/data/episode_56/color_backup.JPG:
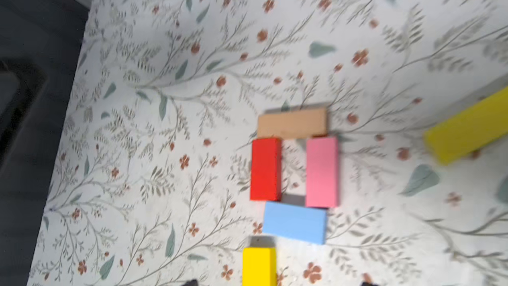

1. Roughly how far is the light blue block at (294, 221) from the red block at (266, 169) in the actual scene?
The distance is about 58 millimeters.
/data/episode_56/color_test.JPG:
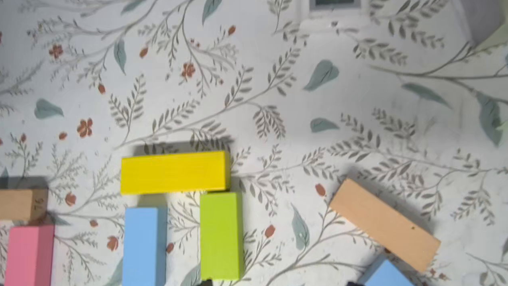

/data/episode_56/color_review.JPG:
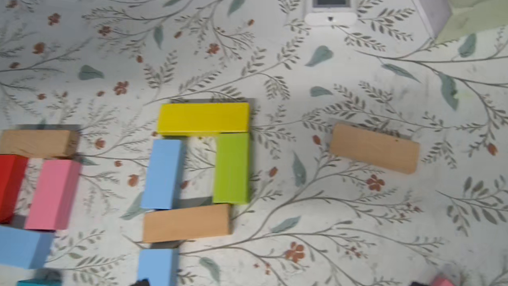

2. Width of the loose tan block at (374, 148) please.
Probably around 28 millimeters.
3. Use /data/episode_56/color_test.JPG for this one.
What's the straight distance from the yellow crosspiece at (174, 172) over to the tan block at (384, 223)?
Approximately 164 millimeters.
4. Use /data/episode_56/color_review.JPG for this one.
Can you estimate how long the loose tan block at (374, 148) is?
77 millimeters, roughly.
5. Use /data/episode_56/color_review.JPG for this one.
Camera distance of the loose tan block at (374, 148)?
About 239 millimeters from the camera.
